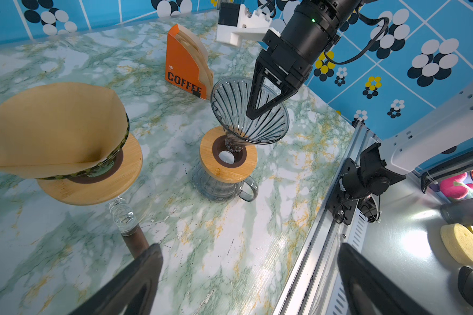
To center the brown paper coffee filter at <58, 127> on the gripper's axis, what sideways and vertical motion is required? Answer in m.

You'd move 0.194 m to the left and 0.023 m up.

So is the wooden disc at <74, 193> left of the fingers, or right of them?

Looks like left.

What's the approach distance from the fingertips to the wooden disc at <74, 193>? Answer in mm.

Looks like 94 mm.

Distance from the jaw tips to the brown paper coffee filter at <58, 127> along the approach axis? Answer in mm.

Approx. 114 mm.

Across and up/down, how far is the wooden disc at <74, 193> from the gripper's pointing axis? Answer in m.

To center the wooden disc at <74, 193> on the tool axis, the gripper moves 0.187 m to the left and 0.040 m down.

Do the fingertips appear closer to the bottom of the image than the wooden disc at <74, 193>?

Yes.

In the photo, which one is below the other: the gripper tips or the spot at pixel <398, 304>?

In the photo, the spot at pixel <398, 304> is below the gripper tips.

